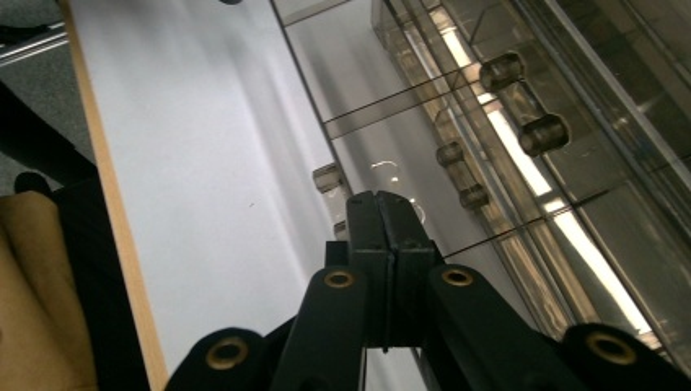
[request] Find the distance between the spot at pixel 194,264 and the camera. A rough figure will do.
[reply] ~8 inches.
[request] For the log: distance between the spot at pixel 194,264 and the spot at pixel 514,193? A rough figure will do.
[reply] ~6 inches.
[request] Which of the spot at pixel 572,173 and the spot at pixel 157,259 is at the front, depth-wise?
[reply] The spot at pixel 572,173.
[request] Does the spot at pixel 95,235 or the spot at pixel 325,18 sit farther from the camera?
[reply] The spot at pixel 95,235.
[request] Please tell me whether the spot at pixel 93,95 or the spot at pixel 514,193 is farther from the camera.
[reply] The spot at pixel 93,95.
